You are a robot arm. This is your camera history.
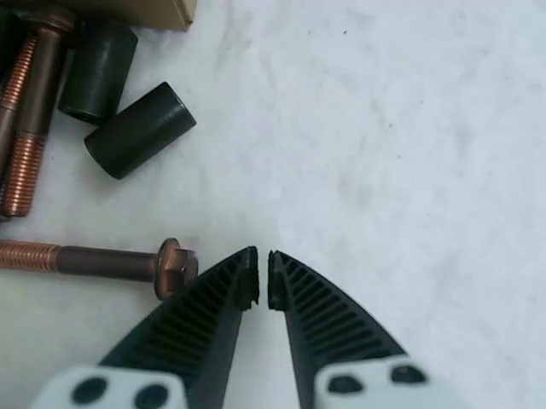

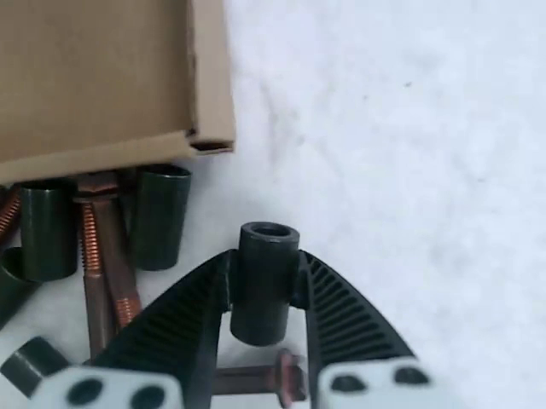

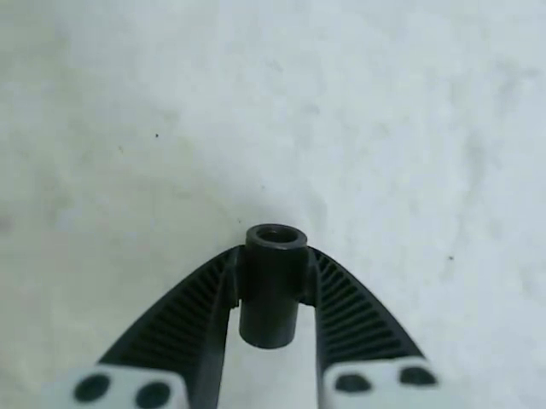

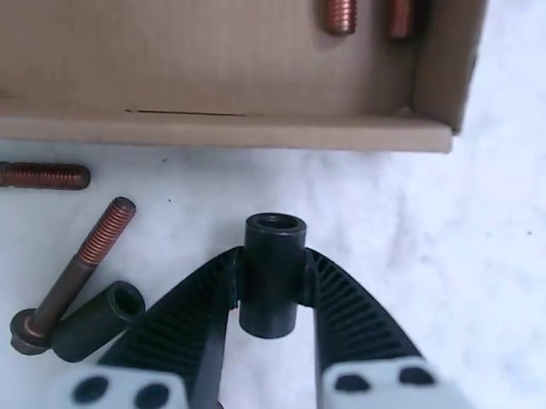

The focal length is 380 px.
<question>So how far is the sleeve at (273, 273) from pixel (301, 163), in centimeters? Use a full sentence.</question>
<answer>As the crow flies, the sleeve at (273, 273) to pixel (301, 163) is 4.2 centimetres.</answer>
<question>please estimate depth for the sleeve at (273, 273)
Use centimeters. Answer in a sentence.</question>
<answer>The distance from the camera to the sleeve at (273, 273) comes out to 11.8 centimetres.</answer>
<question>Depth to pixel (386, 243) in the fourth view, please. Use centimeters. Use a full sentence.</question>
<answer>The depth at pixel (386, 243) in the fourth view is 14.2 centimetres.</answer>
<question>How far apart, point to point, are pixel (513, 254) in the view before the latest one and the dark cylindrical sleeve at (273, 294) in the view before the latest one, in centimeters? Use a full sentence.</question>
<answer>Pixel (513, 254) in the view before the latest one and the dark cylindrical sleeve at (273, 294) in the view before the latest one are 8.4 centimetres apart.</answer>
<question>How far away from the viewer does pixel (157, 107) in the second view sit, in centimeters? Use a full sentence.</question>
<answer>Relative to the camera, pixel (157, 107) in the second view sits at a depth of 13.5 centimetres.</answer>
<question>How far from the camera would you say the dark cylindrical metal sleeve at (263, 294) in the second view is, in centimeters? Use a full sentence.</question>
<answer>The estimated depth of the dark cylindrical metal sleeve at (263, 294) in the second view from the camera is 11.8 centimetres.</answer>
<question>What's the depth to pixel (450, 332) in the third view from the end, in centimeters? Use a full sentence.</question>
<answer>Judging by eye, pixel (450, 332) in the third view from the end is 13.7 centimetres from the camera.</answer>
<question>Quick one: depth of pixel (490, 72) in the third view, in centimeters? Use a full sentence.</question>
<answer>Pixel (490, 72) in the third view sits 11.9 centimetres from the camera.</answer>
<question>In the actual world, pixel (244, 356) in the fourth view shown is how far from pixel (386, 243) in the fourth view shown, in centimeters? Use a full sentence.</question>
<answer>The segment joining pixel (244, 356) in the fourth view shown and pixel (386, 243) in the fourth view shown has a length of 7.5 centimetres.</answer>
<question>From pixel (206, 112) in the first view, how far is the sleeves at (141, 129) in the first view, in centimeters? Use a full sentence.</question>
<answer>The distance from pixel (206, 112) in the first view to the sleeves at (141, 129) in the first view is 2.5 centimetres.</answer>
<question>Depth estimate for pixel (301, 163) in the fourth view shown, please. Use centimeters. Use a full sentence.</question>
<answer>The estimated depth of pixel (301, 163) in the fourth view shown from the camera is 13.8 centimetres.</answer>
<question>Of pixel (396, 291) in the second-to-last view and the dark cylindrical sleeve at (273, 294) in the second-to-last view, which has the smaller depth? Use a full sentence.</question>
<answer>Between pixel (396, 291) in the second-to-last view and the dark cylindrical sleeve at (273, 294) in the second-to-last view, the lens is nearest to the dark cylindrical sleeve at (273, 294) in the second-to-last view.</answer>
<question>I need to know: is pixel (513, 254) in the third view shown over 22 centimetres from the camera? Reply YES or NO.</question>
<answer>NO</answer>
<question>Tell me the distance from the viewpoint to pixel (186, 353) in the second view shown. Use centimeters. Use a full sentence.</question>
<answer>Looking through the camera, pixel (186, 353) in the second view shown is about 8.4 centimetres away.</answer>
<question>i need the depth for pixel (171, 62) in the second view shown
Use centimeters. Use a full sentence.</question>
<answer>The distance between the lens and pixel (171, 62) in the second view shown is 13.1 centimetres.</answer>
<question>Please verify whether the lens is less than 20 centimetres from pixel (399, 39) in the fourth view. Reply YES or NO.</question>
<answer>YES</answer>
